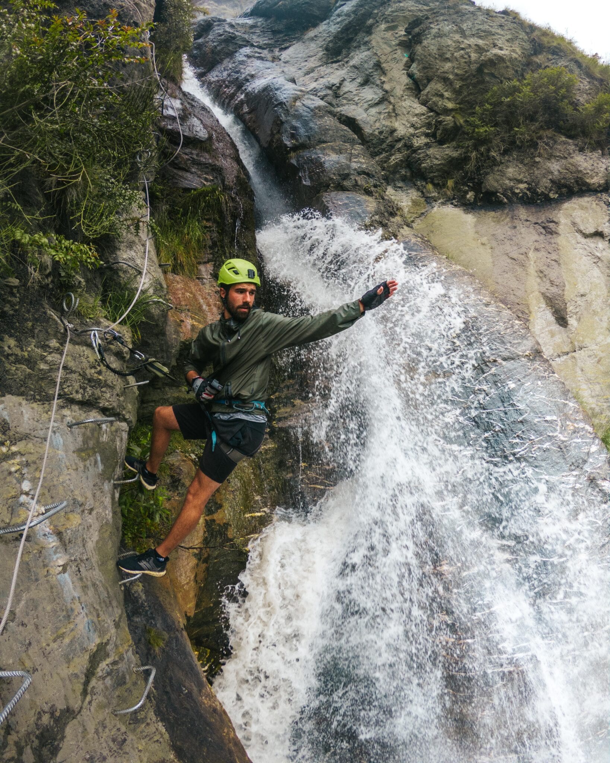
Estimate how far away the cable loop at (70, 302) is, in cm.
356.6
